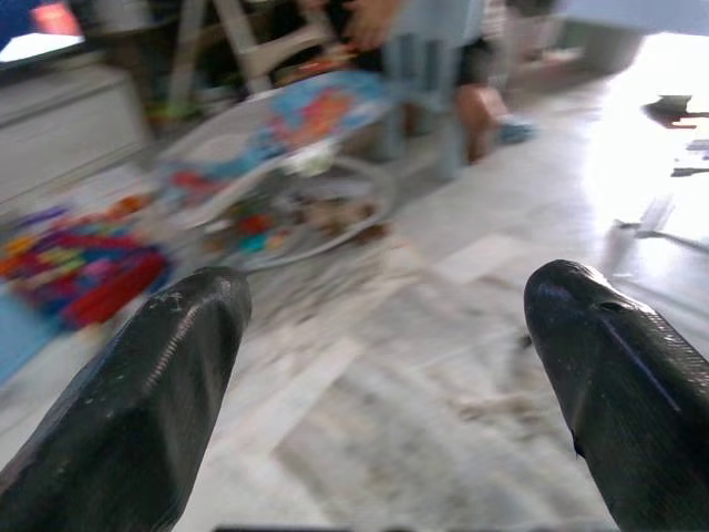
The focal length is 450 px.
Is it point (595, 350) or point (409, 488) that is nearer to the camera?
point (595, 350)

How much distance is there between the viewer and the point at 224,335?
82mm

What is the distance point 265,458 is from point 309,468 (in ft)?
0.295

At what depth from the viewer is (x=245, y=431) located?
3.016 feet

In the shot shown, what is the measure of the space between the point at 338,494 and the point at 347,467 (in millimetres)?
52

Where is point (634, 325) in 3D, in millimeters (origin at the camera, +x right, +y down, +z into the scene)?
(43, 9, 69)

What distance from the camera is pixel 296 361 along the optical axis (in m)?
1.032

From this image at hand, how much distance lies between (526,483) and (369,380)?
0.363 meters

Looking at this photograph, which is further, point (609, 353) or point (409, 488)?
point (409, 488)

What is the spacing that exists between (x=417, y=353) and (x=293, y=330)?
0.987 ft

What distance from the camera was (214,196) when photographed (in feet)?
3.766

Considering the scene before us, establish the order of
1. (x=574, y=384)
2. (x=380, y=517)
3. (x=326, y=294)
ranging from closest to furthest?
(x=574, y=384) < (x=380, y=517) < (x=326, y=294)

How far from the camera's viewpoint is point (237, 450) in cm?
89.3

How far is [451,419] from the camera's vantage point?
92.9 cm

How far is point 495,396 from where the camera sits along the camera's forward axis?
0.961 m

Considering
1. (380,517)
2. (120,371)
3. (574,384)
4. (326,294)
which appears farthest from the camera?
(326,294)

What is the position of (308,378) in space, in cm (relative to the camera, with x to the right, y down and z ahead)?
(-10.4, 24.6, 100.1)

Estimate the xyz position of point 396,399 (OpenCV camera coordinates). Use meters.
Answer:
(0.086, 0.282, 0.963)

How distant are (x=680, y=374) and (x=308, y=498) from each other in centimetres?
88.6

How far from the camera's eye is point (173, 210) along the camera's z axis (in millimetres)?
1153

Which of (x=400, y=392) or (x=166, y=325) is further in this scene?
(x=400, y=392)

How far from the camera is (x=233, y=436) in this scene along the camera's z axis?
0.912 meters

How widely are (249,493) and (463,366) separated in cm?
51.1
